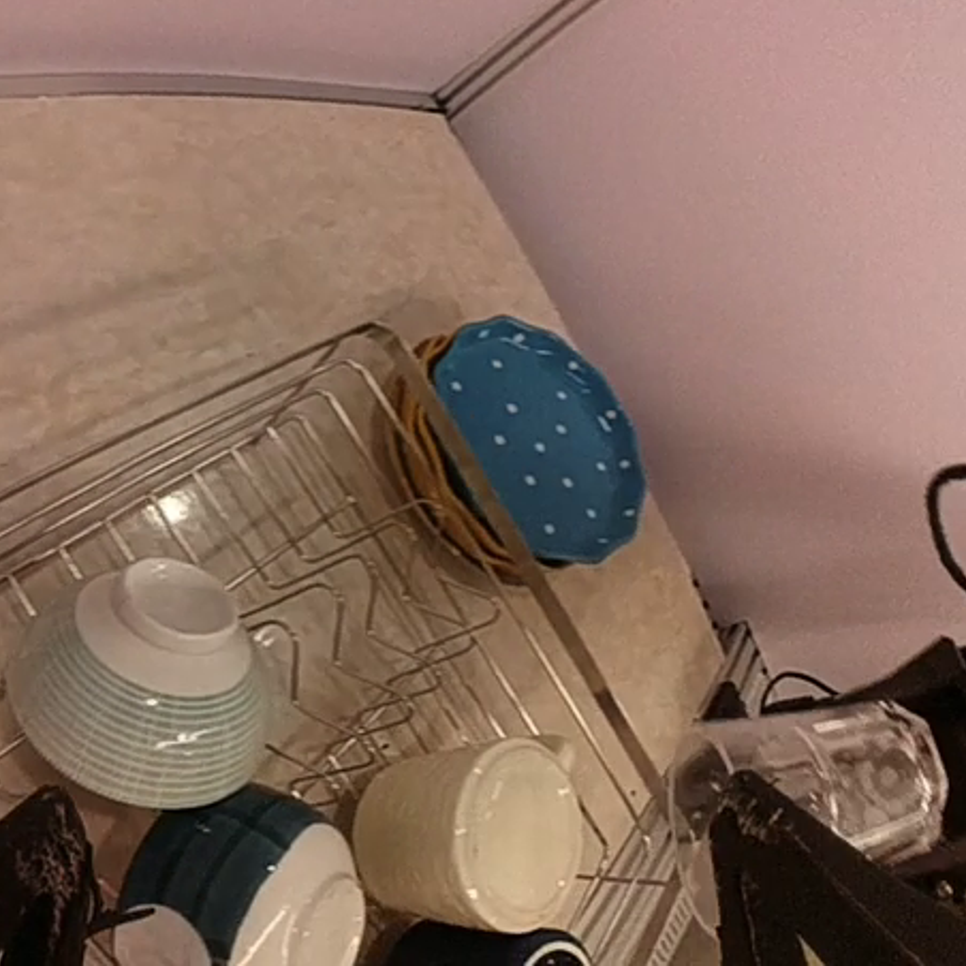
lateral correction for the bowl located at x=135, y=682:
Left
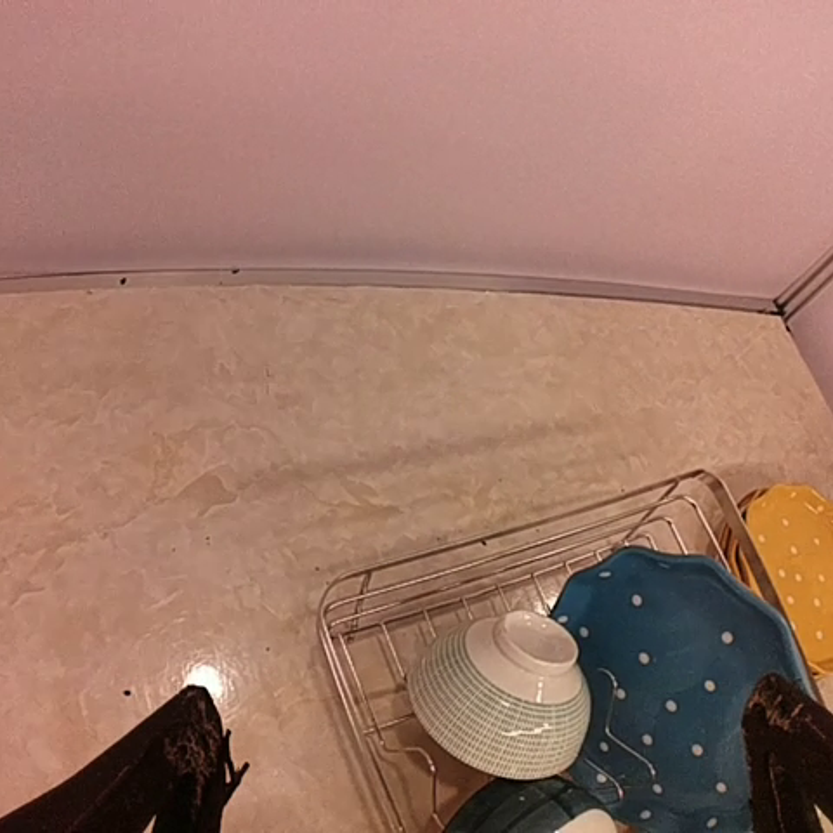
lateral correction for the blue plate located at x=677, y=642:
Right
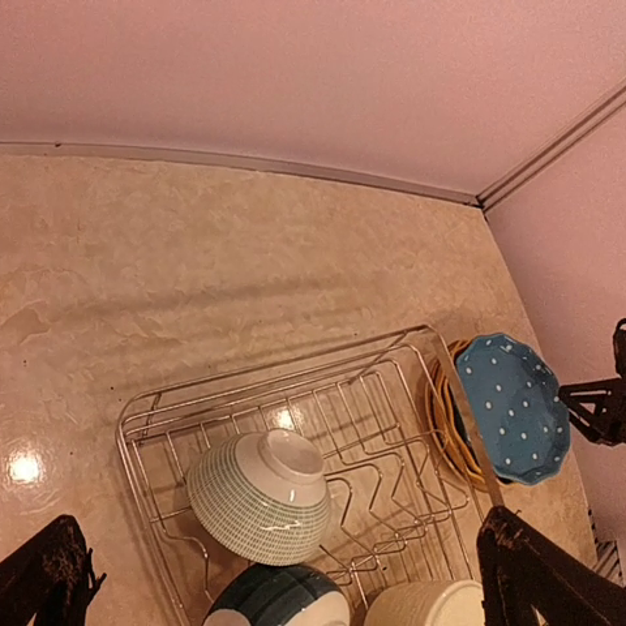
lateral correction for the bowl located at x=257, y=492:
Left
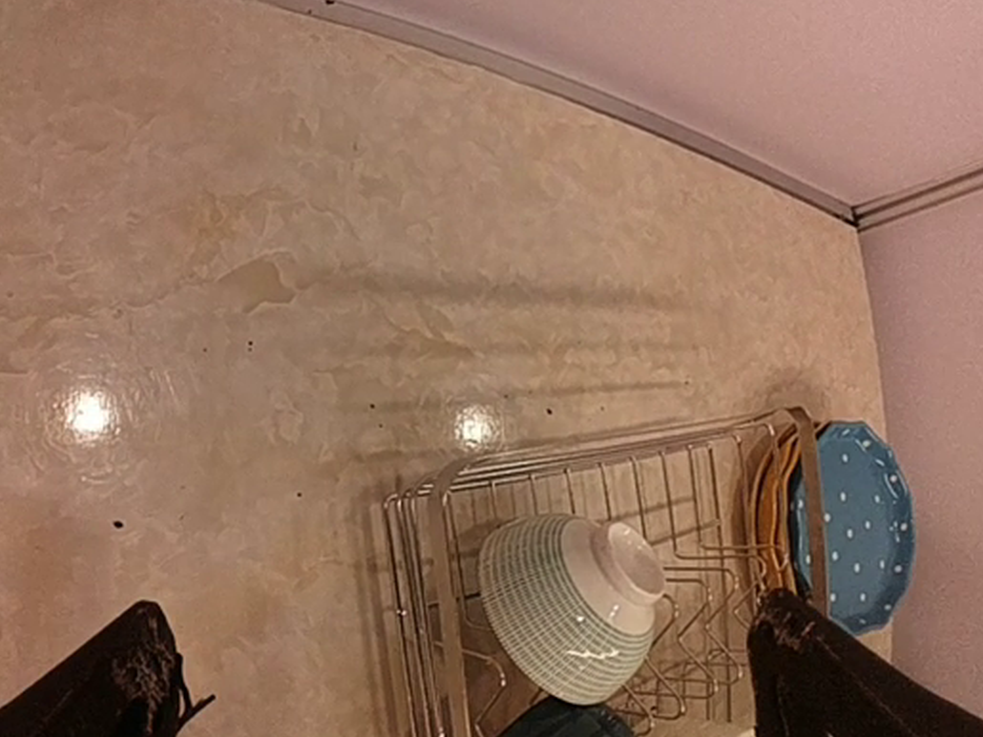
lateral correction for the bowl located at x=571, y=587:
Right
